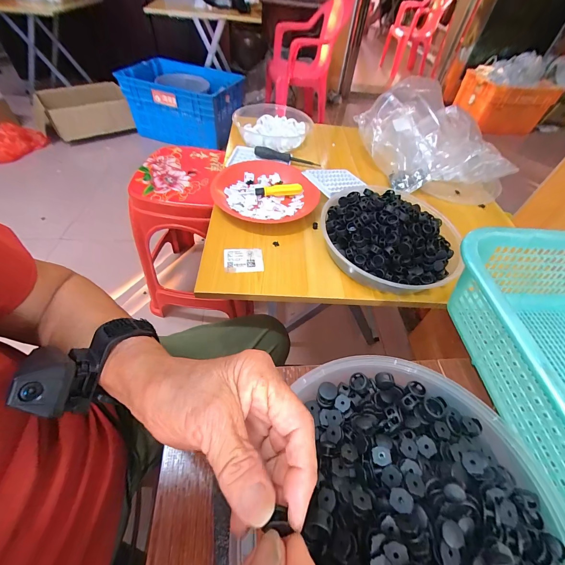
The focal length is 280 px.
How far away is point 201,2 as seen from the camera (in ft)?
4.049

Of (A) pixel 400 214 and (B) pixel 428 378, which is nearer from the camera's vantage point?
(B) pixel 428 378

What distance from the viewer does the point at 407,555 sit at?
0.538 feet

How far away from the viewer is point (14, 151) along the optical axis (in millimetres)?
1276

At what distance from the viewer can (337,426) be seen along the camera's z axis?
0.232 metres

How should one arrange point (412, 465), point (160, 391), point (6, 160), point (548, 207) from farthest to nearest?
point (6, 160), point (548, 207), point (412, 465), point (160, 391)

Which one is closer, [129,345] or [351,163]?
[129,345]

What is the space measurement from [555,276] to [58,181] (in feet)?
6.061

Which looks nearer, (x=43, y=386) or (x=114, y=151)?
(x=43, y=386)

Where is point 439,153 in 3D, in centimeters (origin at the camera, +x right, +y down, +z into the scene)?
(31.5, -25.9, 56.0)

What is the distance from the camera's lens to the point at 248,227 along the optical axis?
464 millimetres

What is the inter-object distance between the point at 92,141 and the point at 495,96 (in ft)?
8.654

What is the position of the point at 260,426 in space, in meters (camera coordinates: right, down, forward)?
(-0.014, 0.091, 0.175)

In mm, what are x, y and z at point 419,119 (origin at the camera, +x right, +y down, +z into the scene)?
(308, -367, 628)

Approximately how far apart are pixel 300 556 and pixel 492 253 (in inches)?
14.16

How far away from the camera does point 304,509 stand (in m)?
0.135

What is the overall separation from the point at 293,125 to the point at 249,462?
0.743m

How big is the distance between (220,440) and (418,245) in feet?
1.276

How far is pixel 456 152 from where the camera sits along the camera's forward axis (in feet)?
1.844

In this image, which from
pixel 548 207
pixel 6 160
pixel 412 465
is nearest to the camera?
pixel 412 465

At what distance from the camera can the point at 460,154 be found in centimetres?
56.3

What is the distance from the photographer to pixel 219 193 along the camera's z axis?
47.9 centimetres

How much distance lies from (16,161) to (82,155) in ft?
0.862
